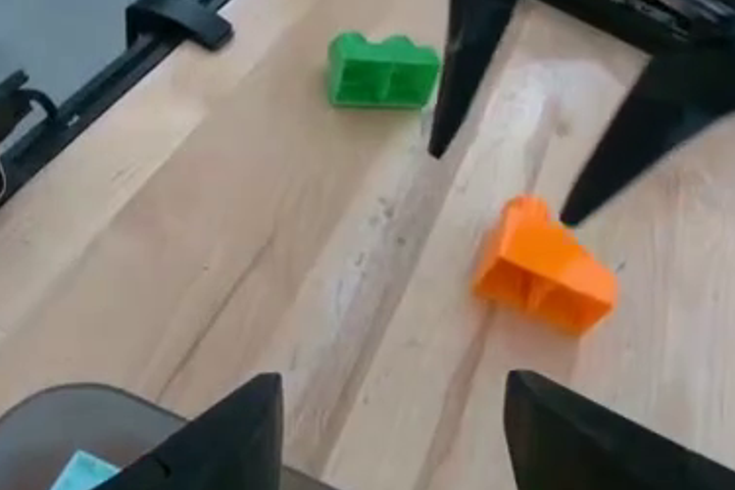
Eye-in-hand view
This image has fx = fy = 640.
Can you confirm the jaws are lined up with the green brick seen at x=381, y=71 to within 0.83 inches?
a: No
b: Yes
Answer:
a
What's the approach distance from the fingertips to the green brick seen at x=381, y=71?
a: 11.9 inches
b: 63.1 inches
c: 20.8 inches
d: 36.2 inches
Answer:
a
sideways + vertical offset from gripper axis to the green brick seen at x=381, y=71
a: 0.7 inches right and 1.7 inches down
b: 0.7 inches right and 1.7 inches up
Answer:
b
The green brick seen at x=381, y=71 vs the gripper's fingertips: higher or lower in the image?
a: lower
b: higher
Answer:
b
